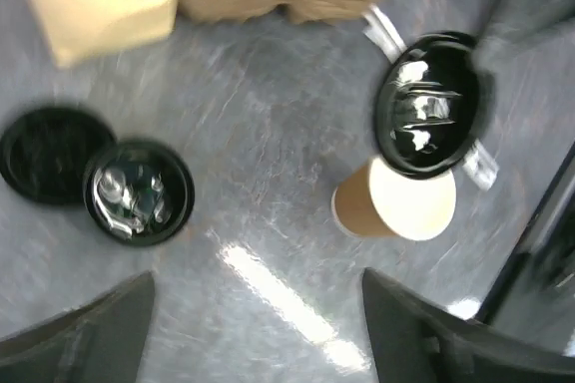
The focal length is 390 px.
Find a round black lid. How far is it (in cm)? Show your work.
Pixel: (46, 149)
Edges: (26, 196), (74, 108)
Span in the image = √((74 − 26)² + (196 − 108)²) = 100 px
Physical span ≈ 8.2 cm
Depth = focal length × physical span / span in the image = 390 × 8.2 / 100 = 32.0 cm
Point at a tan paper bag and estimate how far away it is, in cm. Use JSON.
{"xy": [86, 24], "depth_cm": 30.7}
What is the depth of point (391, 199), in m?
0.322
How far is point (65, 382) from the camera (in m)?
0.082
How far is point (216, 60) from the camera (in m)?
0.392
